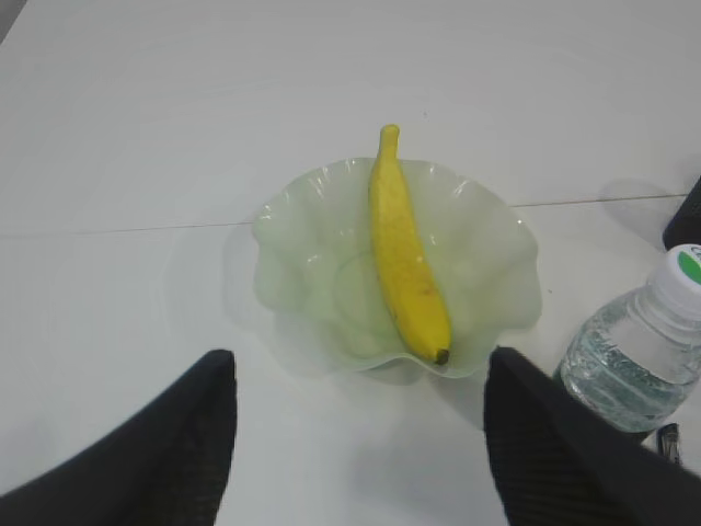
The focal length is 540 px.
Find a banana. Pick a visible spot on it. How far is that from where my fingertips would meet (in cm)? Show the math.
Where the fingertips would meet: at (361, 386), depth: about 12.0 cm
Banana: at (404, 258), depth: about 42.3 cm
Ahead = object depth - fingertip depth = 42.3 - 12.0 = 30.3 cm
Right of the fingertips: about 4.0 cm
Down from the fingertips: about -2.1 cm
Total distance = sqrt(ahead^2 + right^2 + down^2) = sqrt(30.3^2 + 4.0^2 + (-2.1)^2) = 30.6 cm
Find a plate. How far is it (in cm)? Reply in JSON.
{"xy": [497, 236], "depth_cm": 43.5}
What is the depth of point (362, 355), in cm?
39.4
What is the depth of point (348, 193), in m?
0.471
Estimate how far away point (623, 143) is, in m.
0.617
